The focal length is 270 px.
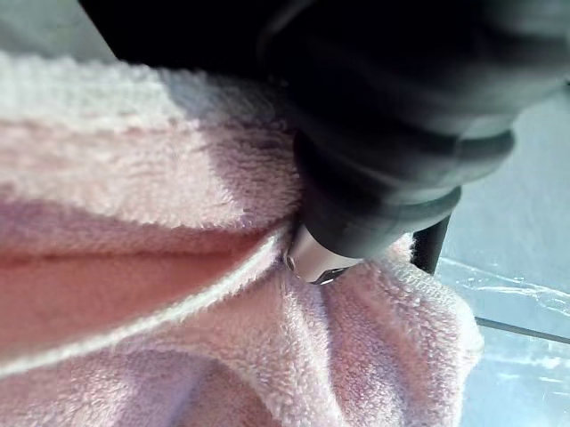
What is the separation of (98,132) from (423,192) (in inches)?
3.46

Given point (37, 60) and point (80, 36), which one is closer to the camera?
point (37, 60)

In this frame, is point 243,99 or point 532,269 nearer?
point 243,99

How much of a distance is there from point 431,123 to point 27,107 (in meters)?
0.10

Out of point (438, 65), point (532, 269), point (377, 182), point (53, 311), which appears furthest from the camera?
point (532, 269)

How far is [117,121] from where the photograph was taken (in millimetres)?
75

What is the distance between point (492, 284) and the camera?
0.21m

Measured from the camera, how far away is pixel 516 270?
0.23 m

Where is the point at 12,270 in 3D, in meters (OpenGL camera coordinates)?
(-0.093, -0.016, -0.089)

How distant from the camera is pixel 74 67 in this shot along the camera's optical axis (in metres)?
0.07

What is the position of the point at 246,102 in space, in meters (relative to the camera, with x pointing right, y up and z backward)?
(-0.014, 0.036, -0.081)

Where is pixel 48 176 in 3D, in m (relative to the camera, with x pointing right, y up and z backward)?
(-0.071, 0.013, -0.078)

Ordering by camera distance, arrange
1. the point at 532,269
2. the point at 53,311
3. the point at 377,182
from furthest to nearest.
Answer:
the point at 532,269, the point at 53,311, the point at 377,182

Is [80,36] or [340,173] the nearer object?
[340,173]

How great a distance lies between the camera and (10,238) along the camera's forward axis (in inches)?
3.36

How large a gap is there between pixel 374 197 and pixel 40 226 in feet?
0.34

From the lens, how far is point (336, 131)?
0.06 meters

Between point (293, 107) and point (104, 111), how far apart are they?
0.171 feet

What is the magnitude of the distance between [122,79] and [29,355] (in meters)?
0.09

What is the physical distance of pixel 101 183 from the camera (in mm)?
81

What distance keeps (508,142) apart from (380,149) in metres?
0.03

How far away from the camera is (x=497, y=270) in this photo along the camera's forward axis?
21.7 centimetres

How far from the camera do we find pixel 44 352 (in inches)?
3.45
